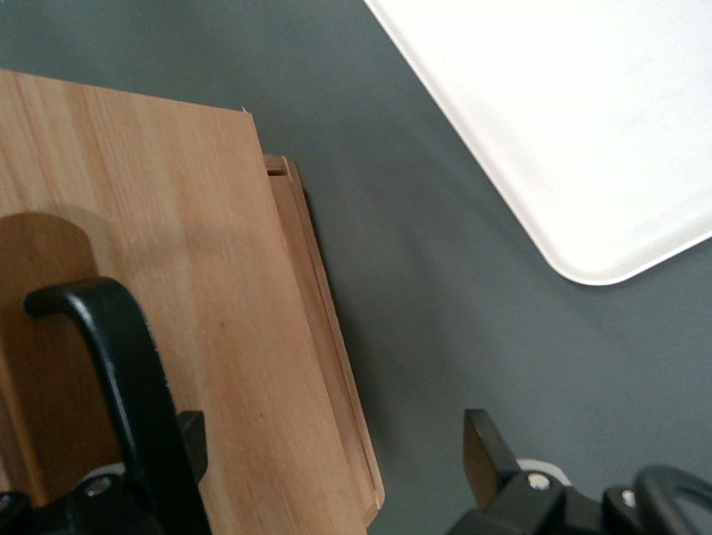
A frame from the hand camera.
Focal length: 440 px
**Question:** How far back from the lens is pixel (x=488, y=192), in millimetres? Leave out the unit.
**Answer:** 315

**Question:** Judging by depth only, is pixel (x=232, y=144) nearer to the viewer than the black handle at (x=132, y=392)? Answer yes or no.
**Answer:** No

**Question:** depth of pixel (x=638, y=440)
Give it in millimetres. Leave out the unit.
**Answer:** 294

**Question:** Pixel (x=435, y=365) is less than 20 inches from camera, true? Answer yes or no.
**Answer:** Yes

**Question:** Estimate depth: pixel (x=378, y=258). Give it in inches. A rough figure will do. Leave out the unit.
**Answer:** 15

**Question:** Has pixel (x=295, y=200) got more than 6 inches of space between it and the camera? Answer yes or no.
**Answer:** Yes

